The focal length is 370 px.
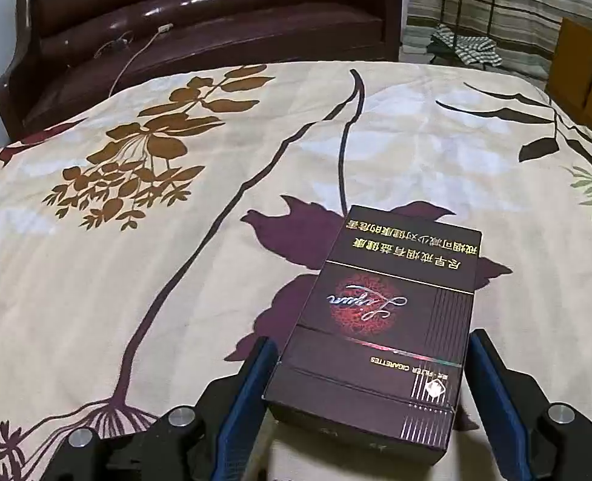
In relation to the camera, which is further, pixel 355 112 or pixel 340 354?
pixel 355 112

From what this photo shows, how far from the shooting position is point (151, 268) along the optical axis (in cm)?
18.0

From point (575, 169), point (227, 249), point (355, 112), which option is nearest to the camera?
point (227, 249)

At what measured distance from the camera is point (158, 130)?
0.285m

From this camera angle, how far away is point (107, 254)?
19.0cm

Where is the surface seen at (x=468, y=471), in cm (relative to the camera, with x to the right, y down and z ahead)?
(5.6, 8.1, 10.0)

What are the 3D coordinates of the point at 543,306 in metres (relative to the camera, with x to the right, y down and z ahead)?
(0.111, 0.030, 0.140)

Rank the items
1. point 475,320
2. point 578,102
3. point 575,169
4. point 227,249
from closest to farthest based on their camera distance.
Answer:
point 475,320, point 227,249, point 575,169, point 578,102

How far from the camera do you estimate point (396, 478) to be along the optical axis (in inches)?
4.07

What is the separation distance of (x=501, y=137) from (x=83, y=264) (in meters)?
0.305

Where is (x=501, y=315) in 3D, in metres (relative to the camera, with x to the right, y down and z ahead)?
(0.087, 0.033, 0.140)

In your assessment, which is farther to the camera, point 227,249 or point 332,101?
point 332,101

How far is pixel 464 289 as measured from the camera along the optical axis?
4.49 inches

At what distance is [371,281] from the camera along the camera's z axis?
12.3 cm

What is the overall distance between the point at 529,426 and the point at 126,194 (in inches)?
9.56

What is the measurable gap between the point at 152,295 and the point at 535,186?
8.97 inches

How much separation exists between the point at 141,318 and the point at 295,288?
0.073 m

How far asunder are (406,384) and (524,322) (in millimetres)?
78

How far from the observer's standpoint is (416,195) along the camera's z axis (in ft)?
0.638

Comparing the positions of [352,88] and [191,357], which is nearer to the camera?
[191,357]

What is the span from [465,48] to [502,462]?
1.984m

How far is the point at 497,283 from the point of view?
0.150 m

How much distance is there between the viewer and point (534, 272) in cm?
15.3
